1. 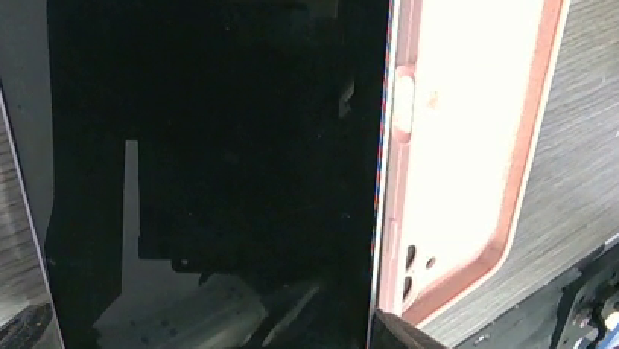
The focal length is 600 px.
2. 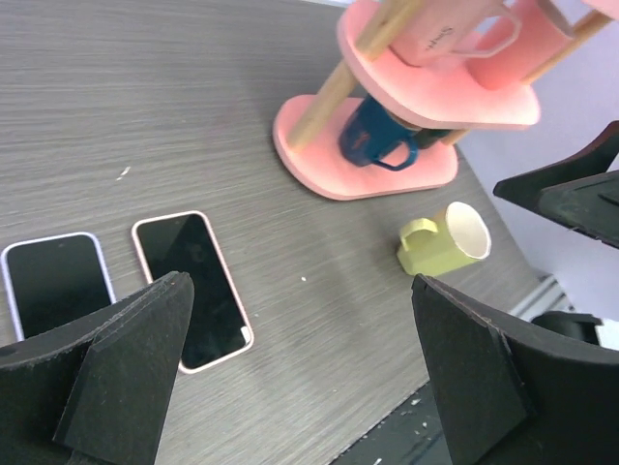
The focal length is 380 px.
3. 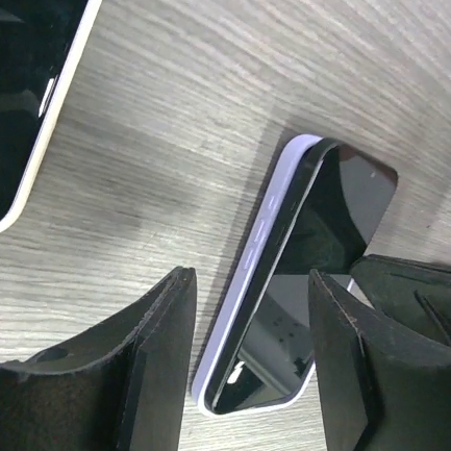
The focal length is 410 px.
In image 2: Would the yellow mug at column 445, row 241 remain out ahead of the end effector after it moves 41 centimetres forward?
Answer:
No
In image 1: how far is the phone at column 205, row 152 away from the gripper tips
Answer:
4.7 centimetres
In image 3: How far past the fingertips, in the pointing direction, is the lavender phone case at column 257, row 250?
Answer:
3.4 centimetres
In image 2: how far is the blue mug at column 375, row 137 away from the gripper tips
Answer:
39.5 centimetres
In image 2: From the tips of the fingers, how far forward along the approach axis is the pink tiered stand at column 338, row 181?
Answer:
32.1 centimetres
